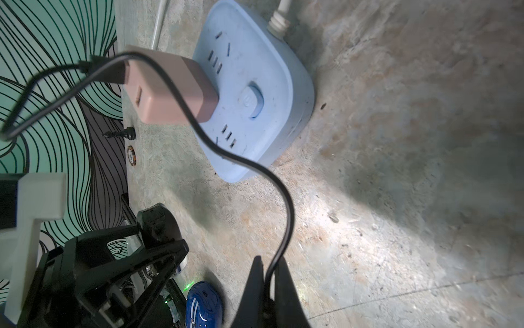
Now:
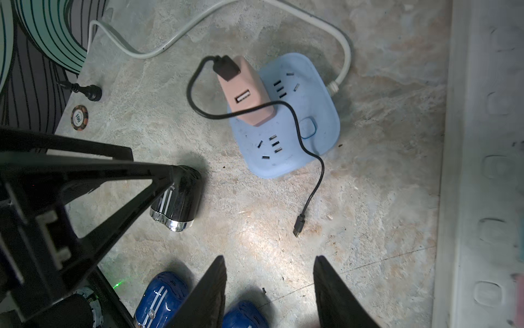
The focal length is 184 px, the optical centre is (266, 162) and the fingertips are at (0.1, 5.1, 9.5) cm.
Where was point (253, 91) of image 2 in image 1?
[144, 86]
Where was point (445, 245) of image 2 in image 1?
out of view
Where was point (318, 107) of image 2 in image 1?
[257, 63]
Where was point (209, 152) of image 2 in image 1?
[202, 161]
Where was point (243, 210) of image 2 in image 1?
[241, 218]
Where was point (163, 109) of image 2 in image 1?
[165, 129]
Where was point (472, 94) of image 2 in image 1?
out of view
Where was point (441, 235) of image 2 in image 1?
out of view
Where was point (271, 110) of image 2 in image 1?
[200, 95]
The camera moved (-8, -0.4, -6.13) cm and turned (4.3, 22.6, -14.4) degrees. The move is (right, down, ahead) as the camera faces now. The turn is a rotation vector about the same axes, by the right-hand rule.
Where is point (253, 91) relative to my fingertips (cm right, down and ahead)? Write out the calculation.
In image 1: (144, 86)
Lens distortion: small
With the camera's turn undone = (144, 86) rotated by (-4.3, -22.6, 14.4) degrees = (41, 24)
Shift in x = 41 − 253 = -212 px
Pixels from centre = 41 − 266 = -225 px
Depth = (focal length × move right − pixels from centre × move ahead) ÷ shift = (184 × (-8) − (-225) × (-6.13)) ÷ (-212) = (-1472 − 1379.25) ÷ (-212) = -2851.25 ÷ (-212) = 13.4 cm
Right of the camera ≈ -0.9 cm
Down from the camera ≈ -4.8 cm
Offset = (right, down, depth) − fingertips = (-0.9, -4.8, 13.4) − (0.1, 5.1, 9.5) = (-1.0, -9.9, 3.9) cm
Would closing now pinch that exact spot? no
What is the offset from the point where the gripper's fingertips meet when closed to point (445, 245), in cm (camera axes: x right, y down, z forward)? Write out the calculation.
In image 1: out of view, so can't triangulate
Depth by eye ≈ 14.4 cm
Right of the camera ≈ 14.1 cm
Down from the camera ≈ 6.1 cm
Offset = (right, down, depth) − fingertips = (14.1, 6.1, 14.4) − (0.1, 5.1, 9.5) = (14.0, 1.0, 4.9) cm
Would closing now pinch that exact spot? no
